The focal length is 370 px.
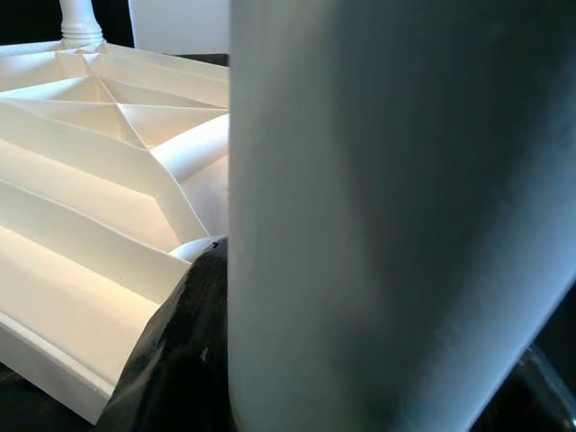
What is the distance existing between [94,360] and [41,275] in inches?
2.29

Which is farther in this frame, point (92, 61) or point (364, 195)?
point (92, 61)

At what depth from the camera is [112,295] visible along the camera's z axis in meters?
0.137

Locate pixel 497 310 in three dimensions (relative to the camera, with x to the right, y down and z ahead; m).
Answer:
(0.029, 0.014, 0.050)

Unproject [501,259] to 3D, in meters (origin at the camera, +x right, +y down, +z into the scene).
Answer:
(0.027, 0.006, 0.046)

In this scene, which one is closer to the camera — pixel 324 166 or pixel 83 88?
pixel 324 166

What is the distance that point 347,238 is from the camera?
0.050m

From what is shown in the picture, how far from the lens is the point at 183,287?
66 mm

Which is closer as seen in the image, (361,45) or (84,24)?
(361,45)

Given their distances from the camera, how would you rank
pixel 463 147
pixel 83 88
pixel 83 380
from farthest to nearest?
pixel 83 88 → pixel 83 380 → pixel 463 147

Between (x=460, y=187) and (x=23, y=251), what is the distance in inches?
7.00

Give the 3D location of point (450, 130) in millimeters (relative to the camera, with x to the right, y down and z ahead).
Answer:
(18, -9, 41)

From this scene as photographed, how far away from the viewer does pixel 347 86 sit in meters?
0.045

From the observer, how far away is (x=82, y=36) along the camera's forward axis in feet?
1.362

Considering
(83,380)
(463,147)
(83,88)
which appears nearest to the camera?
(463,147)

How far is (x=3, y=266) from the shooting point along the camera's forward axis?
14.9 cm

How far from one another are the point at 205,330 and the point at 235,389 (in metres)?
0.011

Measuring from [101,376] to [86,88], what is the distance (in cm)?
32.1

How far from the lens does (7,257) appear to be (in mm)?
154

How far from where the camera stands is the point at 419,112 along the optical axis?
42mm

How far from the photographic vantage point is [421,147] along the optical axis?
0.043 meters
